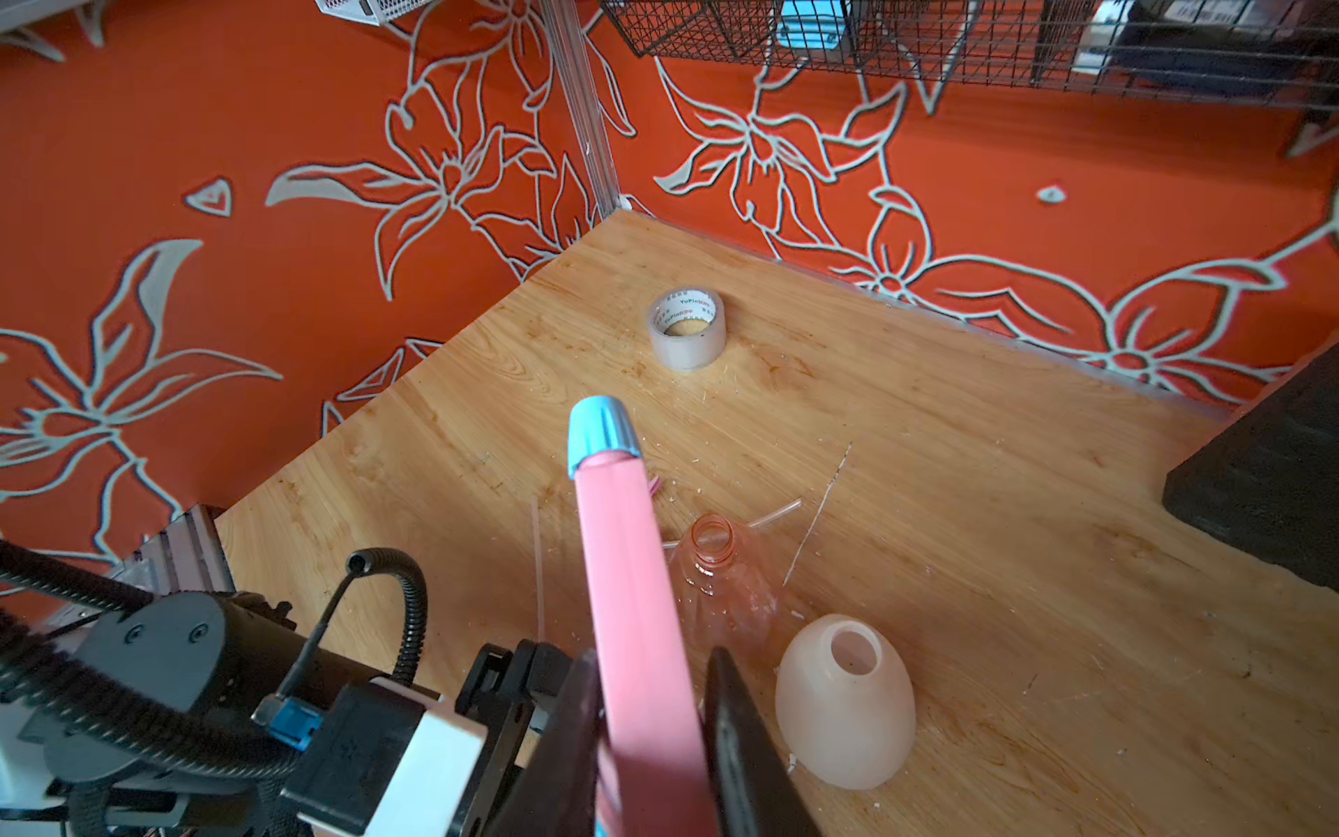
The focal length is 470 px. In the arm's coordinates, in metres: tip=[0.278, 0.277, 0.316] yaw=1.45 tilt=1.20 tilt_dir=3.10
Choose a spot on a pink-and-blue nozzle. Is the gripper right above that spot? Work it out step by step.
Pink-and-blue nozzle: at (622, 552)
Where the gripper would land: (658, 675)
Offset right in the image ≈ -0.003 m
Offset up in the image ≈ 0.015 m
Image right, in the arm's axes = (cos(yaw), sin(yaw)) = (cos(1.45), sin(1.45)) = (0.121, 0.993)
Image up, in the arm's axes = (-sin(yaw), cos(yaw)) = (-0.993, 0.121)
Move = offset right * image right + offset up * image up = -0.003 * (0.121, 0.993) + 0.015 * (-0.993, 0.121) = (-0.015, -0.001) m
Target = tip + move = (0.278, 0.277) + (-0.015, -0.001) = (0.263, 0.276) m
Length of the move = sqrt((-0.015)^2 + (-0.001)^2) = 0.015 m
Lined up (within 0.02 m)? 0.015 < 0.02, so yes
